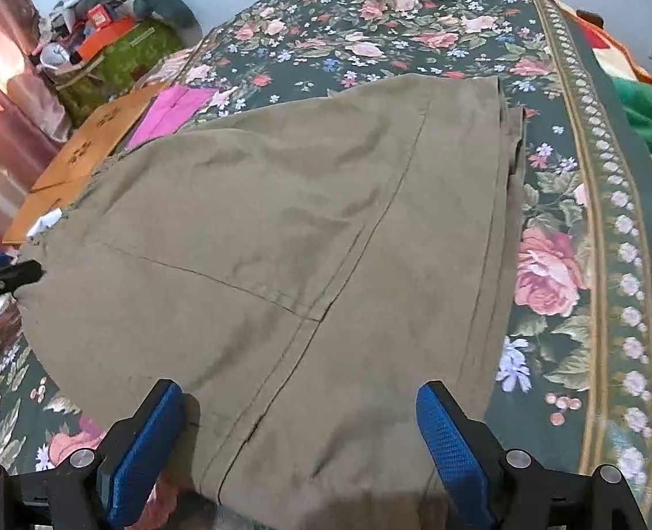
Is point 116,79 nearer the camera than point 562,283, or is it the reverse? Reply in plain English. Point 562,283 is closer to the camera.
What is the true 3D distance from point 311,431 to point 328,98, in cm? Round it. Reply in plain English. About 27 cm.
Say how far point 371,451 is from point 452,422. (in cm) Round it. Reply in plain English. Close to 3 cm.
what depth is point 452,422 at
(in cm) Round it. Reply in plain English. Around 8 cm.
how far is it point 470,191 to point 562,283
(in cm) Round it. Reply in plain English. They're about 7 cm apart.
Is point 328,98 or point 470,191 the nearer one? Reply in plain English. That would be point 470,191.
